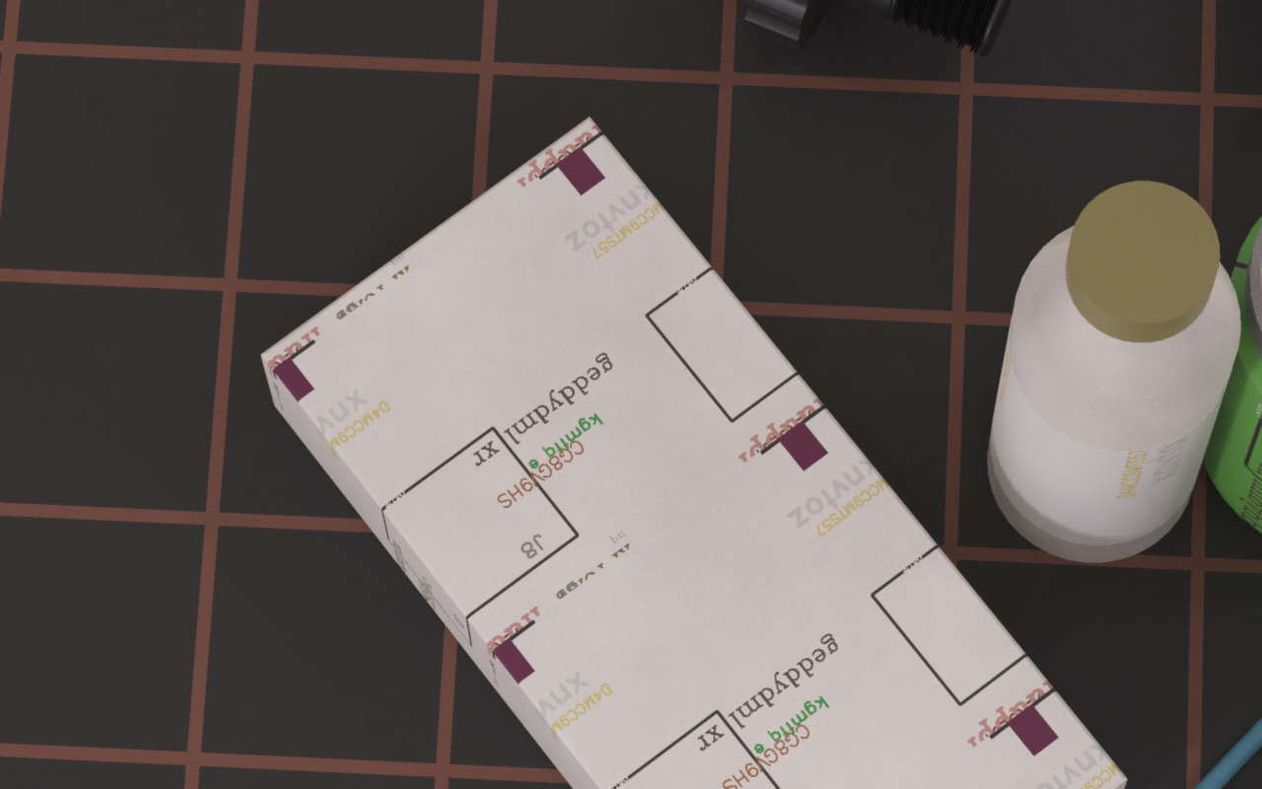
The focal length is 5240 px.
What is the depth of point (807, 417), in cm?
115.1
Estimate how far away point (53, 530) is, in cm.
118.8
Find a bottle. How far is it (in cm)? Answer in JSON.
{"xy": [1113, 375], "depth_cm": 106.8}
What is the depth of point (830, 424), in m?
1.15
